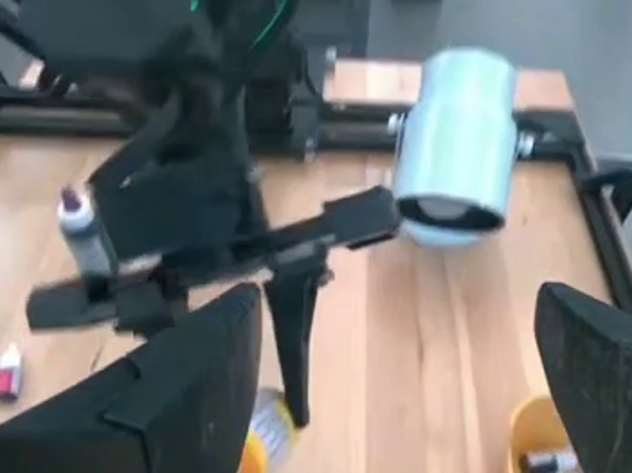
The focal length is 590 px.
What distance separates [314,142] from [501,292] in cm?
27.0

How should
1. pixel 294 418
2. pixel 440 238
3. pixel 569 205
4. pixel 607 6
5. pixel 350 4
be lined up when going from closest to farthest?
pixel 294 418 → pixel 440 238 → pixel 569 205 → pixel 350 4 → pixel 607 6

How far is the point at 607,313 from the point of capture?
0.088 metres

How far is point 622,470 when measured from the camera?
78mm

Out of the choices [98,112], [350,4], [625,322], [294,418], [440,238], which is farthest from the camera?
[350,4]

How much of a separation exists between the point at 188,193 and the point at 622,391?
18.3 centimetres

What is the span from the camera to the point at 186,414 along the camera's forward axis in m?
0.076

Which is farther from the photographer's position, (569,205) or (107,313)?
(569,205)

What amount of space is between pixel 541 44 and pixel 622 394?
2671 mm

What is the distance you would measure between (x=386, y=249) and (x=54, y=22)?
44.1 centimetres

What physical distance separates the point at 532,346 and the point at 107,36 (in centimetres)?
45.9

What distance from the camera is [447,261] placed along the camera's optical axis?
0.599 m

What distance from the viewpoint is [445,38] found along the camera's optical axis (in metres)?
2.438

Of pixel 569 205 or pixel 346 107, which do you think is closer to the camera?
pixel 569 205

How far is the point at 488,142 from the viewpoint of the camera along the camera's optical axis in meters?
0.509

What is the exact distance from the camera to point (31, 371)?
1.706ft

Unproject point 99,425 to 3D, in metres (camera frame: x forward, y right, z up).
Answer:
(0.062, -0.022, -0.019)

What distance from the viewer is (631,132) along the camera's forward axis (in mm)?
2073

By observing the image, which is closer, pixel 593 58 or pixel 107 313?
pixel 107 313

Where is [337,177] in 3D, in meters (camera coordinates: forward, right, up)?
(0.676, 0.026, 0.069)

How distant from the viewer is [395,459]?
0.472m

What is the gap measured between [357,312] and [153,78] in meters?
0.370

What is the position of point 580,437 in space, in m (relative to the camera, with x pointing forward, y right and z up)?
(0.089, 0.041, -0.031)
